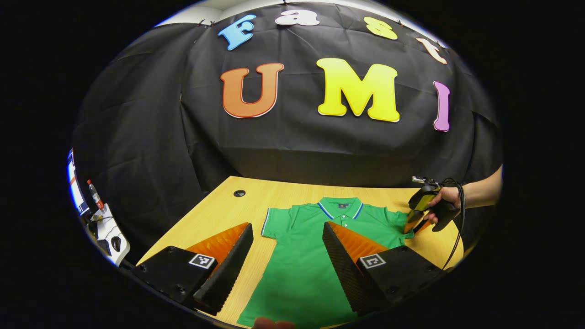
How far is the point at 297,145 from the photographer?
2.045 ft

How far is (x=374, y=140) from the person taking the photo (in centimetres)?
54.3

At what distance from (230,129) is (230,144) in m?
0.088

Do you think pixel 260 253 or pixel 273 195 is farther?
pixel 273 195

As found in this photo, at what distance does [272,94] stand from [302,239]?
625mm

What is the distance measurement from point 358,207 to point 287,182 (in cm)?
36.9

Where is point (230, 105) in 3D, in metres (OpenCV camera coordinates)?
(-0.289, -0.330, 0.590)

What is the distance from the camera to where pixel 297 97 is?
21.25 inches

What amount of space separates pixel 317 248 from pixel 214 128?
0.723 meters

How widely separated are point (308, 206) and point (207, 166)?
1.996 ft

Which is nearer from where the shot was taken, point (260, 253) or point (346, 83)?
point (260, 253)

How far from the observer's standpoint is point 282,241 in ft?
1.215

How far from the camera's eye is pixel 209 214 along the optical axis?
0.470m

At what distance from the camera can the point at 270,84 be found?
531 millimetres

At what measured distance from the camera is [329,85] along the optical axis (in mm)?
494

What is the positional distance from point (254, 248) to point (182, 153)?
66.4 cm

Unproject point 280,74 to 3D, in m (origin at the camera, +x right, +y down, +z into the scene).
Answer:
(-0.049, -0.451, 0.507)

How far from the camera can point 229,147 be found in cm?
67.2

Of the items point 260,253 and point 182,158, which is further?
point 182,158

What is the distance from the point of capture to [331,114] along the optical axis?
1.793ft

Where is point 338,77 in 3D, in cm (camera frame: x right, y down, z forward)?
(19.3, -41.5, 47.2)

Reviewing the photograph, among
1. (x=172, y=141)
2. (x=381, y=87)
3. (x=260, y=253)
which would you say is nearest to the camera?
(x=260, y=253)

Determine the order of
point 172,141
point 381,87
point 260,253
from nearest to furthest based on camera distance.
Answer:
point 260,253 → point 381,87 → point 172,141
